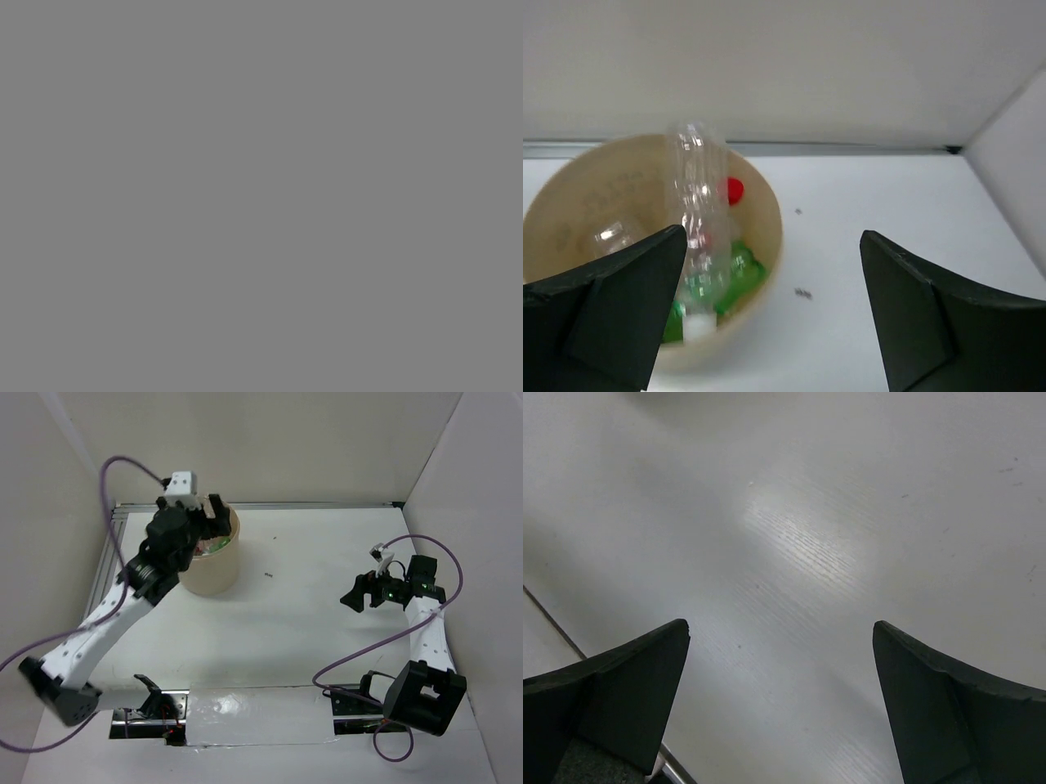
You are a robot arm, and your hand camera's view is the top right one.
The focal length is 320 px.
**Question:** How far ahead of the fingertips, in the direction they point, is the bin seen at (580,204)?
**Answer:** about 5.3 inches

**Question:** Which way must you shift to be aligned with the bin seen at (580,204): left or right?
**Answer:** left

